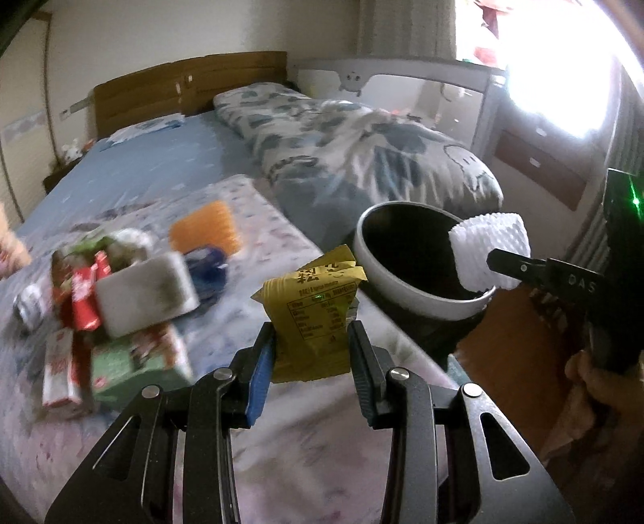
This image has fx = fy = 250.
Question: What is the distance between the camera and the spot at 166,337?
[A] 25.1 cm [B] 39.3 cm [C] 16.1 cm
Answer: [C] 16.1 cm

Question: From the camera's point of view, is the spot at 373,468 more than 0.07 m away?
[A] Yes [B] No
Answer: [A] Yes

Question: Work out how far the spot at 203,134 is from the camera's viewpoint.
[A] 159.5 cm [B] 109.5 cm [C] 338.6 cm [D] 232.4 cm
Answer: [B] 109.5 cm

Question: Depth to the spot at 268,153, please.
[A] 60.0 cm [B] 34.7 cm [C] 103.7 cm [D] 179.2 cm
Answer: [A] 60.0 cm

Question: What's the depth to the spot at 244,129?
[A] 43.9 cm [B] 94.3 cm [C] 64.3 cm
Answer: [B] 94.3 cm

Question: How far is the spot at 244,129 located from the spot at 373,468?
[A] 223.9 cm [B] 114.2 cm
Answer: [B] 114.2 cm

